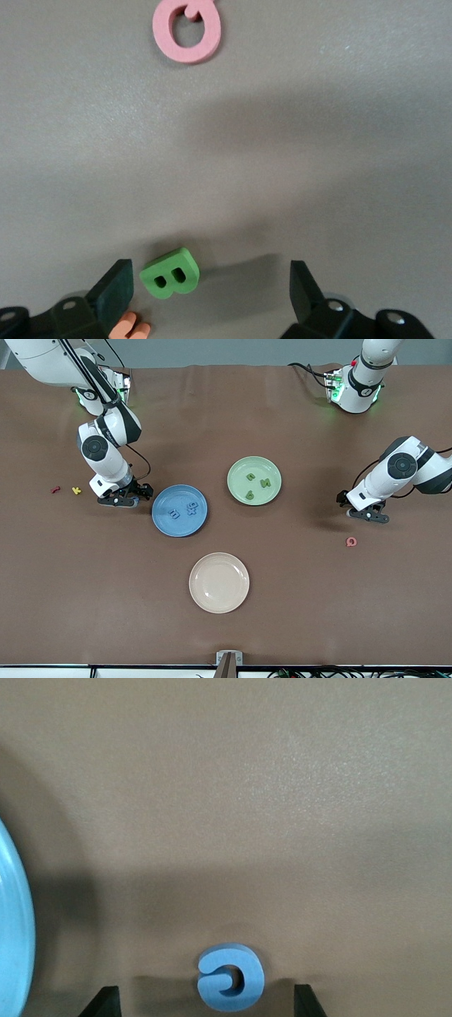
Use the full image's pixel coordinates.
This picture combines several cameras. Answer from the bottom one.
In the plane normal to the approach direction, the tool must move to align with the blue letter at (x=232, y=977) by 1.3 centimeters to the right and 1.4 centimeters up.
Judging by eye, the blue letter at (x=232, y=977) is 15.1 centimeters from the camera.
